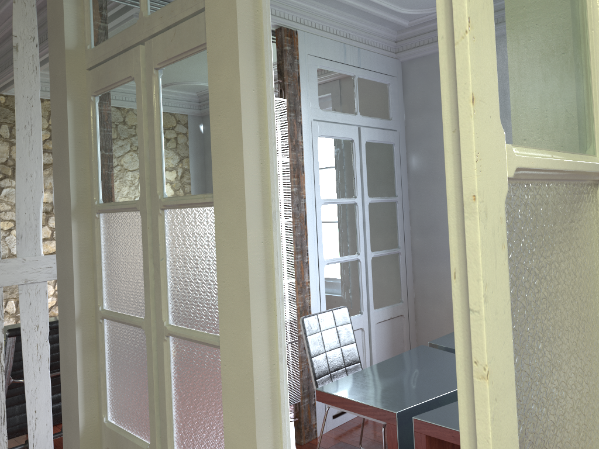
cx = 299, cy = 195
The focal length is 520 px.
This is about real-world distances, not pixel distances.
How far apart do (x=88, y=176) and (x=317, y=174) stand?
1.81m

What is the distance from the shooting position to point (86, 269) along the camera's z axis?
2.12 m

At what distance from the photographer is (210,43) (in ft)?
4.62

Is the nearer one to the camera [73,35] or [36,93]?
[73,35]

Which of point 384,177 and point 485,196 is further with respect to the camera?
point 384,177

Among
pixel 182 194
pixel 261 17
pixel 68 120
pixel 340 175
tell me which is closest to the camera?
pixel 261 17

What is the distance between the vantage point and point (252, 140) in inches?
52.9

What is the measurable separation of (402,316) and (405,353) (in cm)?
126

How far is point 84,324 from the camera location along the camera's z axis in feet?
6.92

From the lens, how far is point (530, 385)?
558 millimetres

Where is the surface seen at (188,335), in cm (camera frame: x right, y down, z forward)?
(-35, 45, 166)

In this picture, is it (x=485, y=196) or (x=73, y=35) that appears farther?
(x=73, y=35)

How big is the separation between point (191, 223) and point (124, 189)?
0.46 m

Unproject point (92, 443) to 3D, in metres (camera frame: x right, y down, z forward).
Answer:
(-0.84, 1.01, 2.11)

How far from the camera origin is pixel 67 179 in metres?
2.11

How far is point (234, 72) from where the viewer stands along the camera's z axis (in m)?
1.34

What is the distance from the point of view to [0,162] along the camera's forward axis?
16.1 feet

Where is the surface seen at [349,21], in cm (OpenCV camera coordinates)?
(38, -132, 394)

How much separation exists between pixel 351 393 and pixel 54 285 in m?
3.82

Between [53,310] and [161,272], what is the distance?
4.03 meters

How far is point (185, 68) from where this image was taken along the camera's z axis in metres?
1.67

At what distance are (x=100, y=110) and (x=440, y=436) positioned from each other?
6.25 ft

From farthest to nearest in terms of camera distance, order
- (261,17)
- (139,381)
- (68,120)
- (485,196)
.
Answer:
(68,120), (139,381), (261,17), (485,196)
